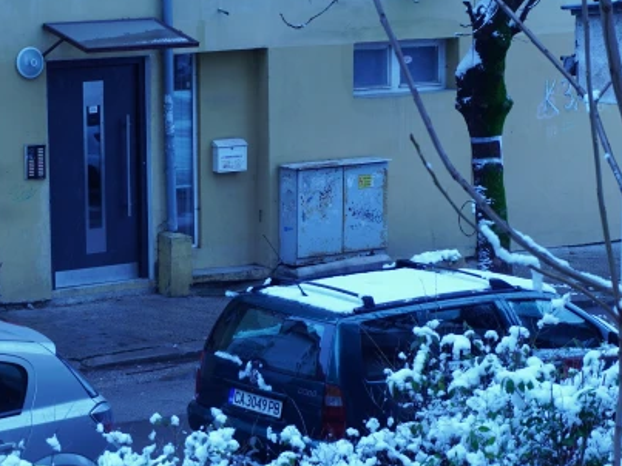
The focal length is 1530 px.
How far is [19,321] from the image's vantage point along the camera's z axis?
1609 cm

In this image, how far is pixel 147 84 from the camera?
17594 millimetres

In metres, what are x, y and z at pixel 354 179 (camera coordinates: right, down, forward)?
(0.52, -0.64, 18.56)

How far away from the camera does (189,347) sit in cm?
1524

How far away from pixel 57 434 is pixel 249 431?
153 cm

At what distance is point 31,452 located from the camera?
852cm

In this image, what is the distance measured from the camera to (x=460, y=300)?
32.5 feet

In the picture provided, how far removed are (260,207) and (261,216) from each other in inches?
4.5

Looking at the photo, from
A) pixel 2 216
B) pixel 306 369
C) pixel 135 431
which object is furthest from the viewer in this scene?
pixel 2 216

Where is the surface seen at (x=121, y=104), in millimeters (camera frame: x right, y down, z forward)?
(-2182, -1481, 17608)

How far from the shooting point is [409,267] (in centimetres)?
1064

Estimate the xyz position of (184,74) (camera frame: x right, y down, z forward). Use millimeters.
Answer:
(-1483, -1851, 17972)

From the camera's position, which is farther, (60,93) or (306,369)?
(60,93)

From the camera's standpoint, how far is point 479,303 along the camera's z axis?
9957 millimetres

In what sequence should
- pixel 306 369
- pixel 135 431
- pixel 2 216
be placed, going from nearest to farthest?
pixel 306 369 < pixel 135 431 < pixel 2 216

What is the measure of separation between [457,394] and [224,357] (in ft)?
12.4

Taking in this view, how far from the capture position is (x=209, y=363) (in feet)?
33.5

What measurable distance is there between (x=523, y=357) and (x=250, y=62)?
39.0 ft

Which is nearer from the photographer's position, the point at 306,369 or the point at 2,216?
the point at 306,369

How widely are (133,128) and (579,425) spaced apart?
1233 centimetres

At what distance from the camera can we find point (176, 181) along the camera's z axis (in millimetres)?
18014

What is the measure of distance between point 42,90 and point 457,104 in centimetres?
477

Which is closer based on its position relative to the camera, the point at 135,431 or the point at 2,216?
the point at 135,431
